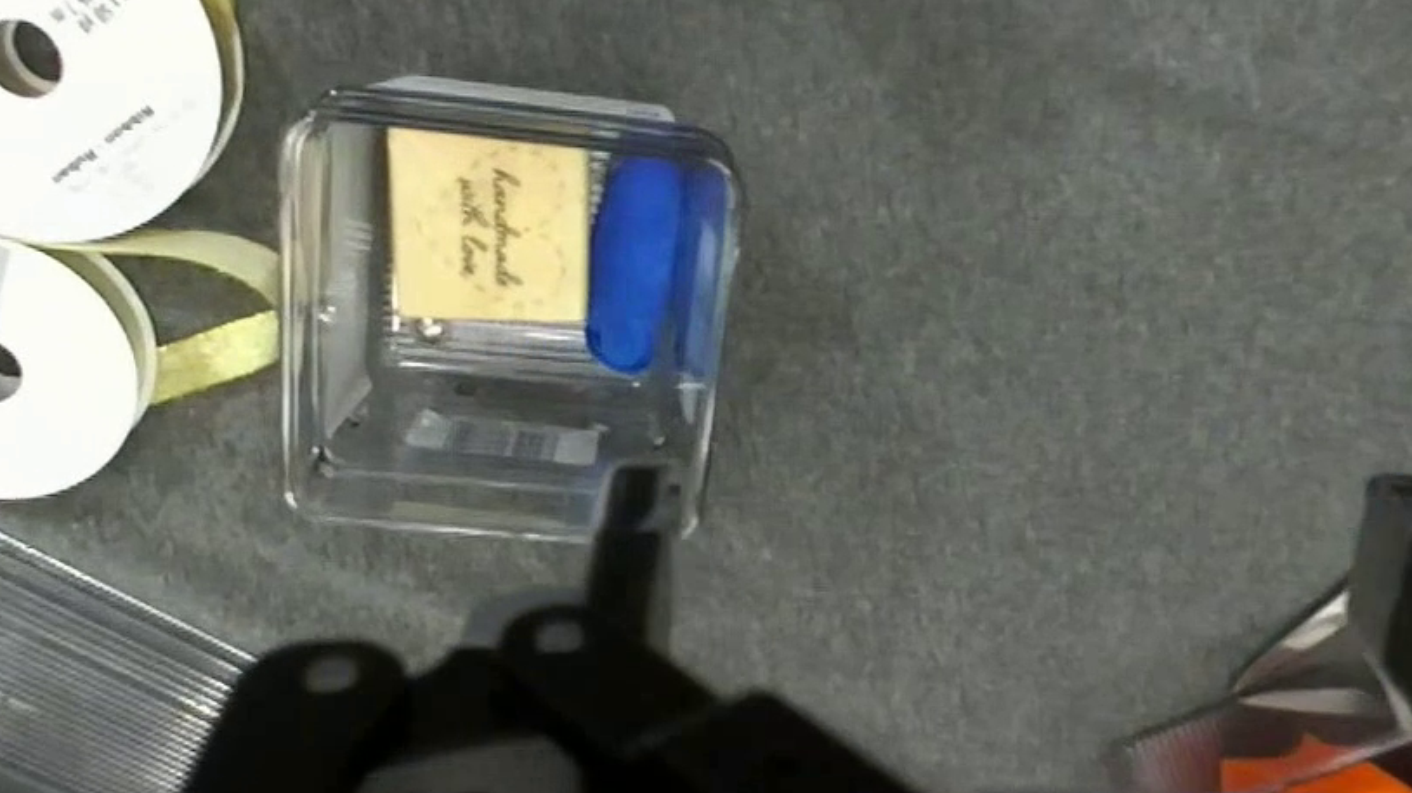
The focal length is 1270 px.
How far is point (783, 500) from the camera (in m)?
0.431
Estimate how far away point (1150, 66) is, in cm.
38.7
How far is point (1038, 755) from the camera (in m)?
0.486
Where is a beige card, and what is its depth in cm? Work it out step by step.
Position in the image: (488, 195)
Opposite edges: (391, 222), (589, 229)
Apparent size = sqrt((589 - 391)**2 + (229 - 222)**2) = 198 px
Physical size ~ 5.1 cm
Distance = focal length * physical size / apparent size = 1270 * 5.1 / 198 = 32.7 cm
